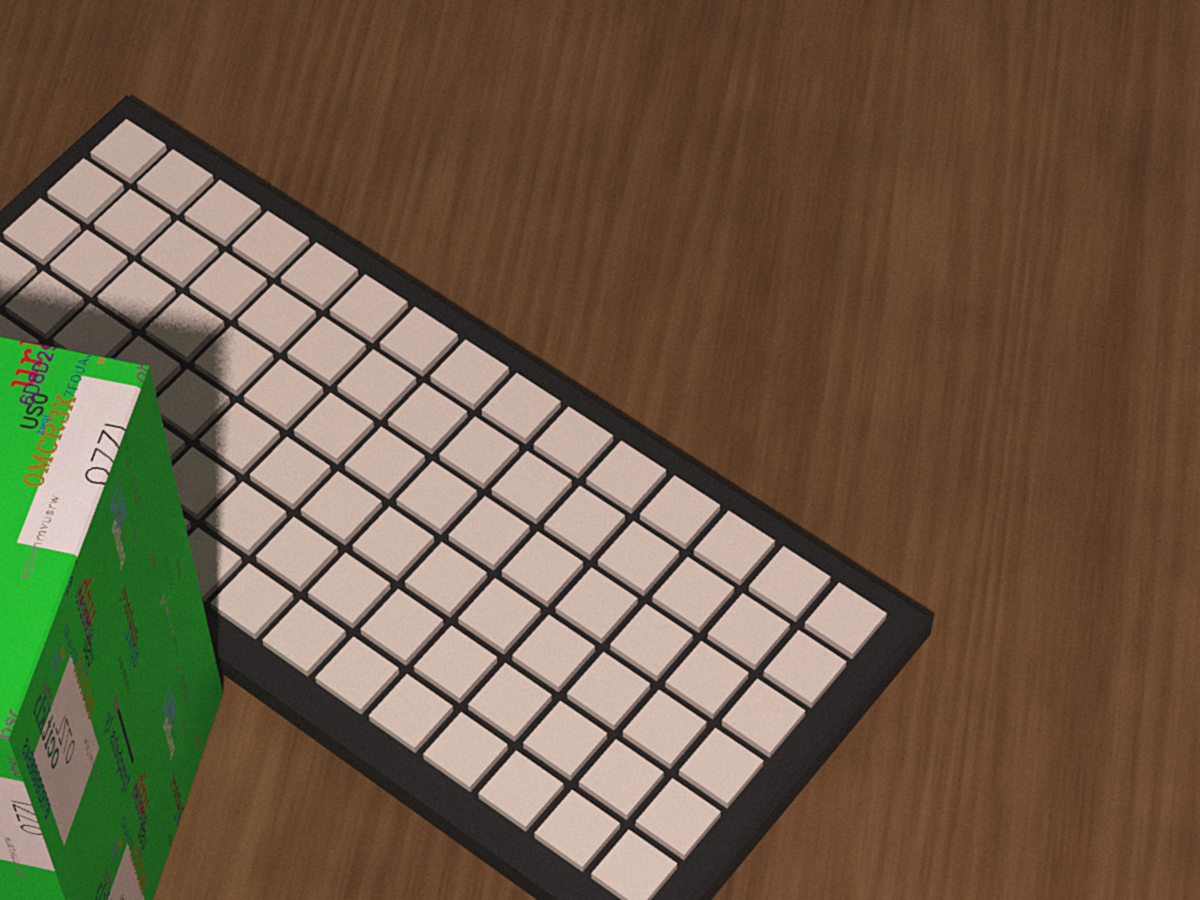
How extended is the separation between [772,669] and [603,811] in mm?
62

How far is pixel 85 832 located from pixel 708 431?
24.3cm

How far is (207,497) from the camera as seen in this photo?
0.898 m

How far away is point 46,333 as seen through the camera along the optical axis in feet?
3.047

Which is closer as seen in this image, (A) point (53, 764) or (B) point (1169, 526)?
(A) point (53, 764)

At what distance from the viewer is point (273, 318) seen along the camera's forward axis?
93.0 cm

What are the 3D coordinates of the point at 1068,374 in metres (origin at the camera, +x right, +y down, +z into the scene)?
(0.138, -0.022, 0.939)

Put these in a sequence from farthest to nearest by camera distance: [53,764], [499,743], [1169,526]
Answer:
1. [1169,526]
2. [499,743]
3. [53,764]

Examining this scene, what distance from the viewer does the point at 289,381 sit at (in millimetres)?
919

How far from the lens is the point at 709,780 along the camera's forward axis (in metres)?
0.849

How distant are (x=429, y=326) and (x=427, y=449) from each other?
1.62 inches

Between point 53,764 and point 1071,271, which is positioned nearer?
point 53,764

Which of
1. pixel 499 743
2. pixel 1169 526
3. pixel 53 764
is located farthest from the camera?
pixel 1169 526

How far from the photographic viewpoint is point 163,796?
83.9 centimetres

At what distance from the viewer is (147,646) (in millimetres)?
793

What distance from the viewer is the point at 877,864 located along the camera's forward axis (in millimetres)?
854

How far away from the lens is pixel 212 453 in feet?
2.982

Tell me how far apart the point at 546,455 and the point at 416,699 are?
0.283ft

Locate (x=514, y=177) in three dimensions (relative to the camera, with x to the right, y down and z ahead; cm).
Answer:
(-2.6, -8.3, 97.9)

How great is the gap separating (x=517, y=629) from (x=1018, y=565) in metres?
0.145

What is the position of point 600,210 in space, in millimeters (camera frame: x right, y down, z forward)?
(0, -73, 972)

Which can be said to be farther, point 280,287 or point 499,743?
point 280,287

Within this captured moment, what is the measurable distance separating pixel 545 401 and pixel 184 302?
11.1 cm
